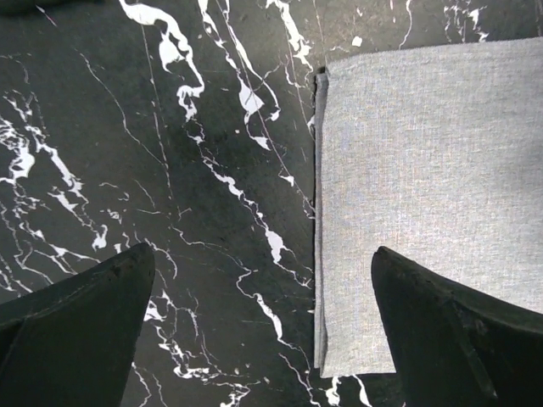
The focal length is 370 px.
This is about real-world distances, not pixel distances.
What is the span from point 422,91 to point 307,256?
14.4 cm

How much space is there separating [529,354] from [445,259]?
0.245 metres

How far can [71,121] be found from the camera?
0.255m

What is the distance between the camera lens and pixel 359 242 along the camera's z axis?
0.281m

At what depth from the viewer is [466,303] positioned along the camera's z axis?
85 mm

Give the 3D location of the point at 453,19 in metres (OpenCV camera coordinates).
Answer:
(0.118, -0.119, 0.237)

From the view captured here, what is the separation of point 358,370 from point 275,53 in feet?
0.856

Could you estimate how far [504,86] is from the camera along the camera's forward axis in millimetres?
246

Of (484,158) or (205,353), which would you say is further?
(205,353)

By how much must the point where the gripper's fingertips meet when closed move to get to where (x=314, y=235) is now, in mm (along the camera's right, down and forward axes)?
(37, 5, 134)

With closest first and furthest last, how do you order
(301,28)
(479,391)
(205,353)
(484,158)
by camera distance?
(479,391)
(301,28)
(484,158)
(205,353)

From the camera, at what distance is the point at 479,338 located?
2.92 inches

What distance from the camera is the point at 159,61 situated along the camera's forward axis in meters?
0.243

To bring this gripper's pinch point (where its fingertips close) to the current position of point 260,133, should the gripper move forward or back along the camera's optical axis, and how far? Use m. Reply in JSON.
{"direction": "forward", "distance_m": 0.110}

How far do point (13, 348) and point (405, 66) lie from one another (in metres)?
0.249

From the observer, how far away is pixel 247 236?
0.283 m

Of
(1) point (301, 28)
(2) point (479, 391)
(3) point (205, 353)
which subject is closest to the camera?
(2) point (479, 391)

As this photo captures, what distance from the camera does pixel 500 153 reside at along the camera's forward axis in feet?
0.855

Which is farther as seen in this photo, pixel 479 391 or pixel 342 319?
pixel 342 319

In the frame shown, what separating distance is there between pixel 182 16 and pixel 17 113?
135 millimetres

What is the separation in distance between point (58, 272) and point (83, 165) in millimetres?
94

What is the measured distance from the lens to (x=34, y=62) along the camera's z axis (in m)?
0.242

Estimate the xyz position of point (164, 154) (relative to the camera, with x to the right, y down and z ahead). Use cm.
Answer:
(-7.7, -3.5, 26.3)

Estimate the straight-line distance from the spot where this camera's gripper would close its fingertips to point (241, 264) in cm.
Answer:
14.6

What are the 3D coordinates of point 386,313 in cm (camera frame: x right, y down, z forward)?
(4.1, 3.9, 13.1)

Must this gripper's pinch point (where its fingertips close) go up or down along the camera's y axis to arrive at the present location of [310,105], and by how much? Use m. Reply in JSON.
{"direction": "up", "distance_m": 0.086}
